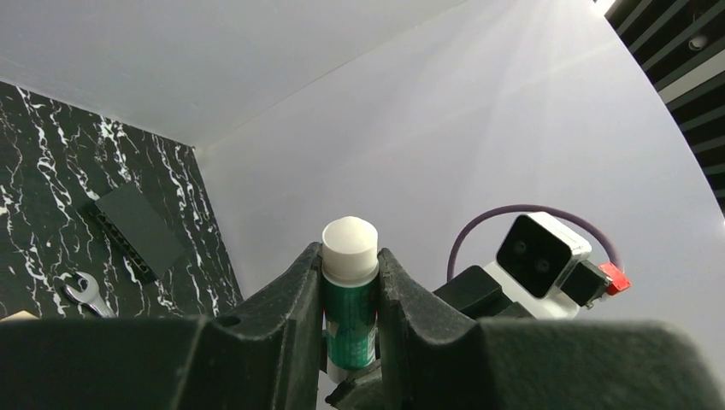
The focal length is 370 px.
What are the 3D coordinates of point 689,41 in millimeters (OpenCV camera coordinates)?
(1770, -887, 1939)

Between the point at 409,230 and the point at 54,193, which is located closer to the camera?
the point at 54,193

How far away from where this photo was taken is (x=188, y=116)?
0.82m

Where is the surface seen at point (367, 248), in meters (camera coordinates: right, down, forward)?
(0.003, 0.012, 0.112)

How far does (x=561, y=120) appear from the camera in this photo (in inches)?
28.44

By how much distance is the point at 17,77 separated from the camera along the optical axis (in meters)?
0.55

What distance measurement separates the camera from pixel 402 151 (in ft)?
2.69

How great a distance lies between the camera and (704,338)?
649 millimetres

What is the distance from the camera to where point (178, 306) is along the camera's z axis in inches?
26.38

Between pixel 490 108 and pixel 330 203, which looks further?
pixel 330 203

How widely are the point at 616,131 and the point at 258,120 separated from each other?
2.580ft

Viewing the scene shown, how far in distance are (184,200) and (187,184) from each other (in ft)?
0.17

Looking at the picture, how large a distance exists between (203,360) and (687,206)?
0.86 meters

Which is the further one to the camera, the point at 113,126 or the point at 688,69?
the point at 688,69

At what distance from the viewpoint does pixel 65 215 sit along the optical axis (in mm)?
536

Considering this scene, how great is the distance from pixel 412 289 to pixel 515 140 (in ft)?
2.42

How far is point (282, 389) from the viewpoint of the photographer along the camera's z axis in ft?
0.21

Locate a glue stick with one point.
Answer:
(349,320)
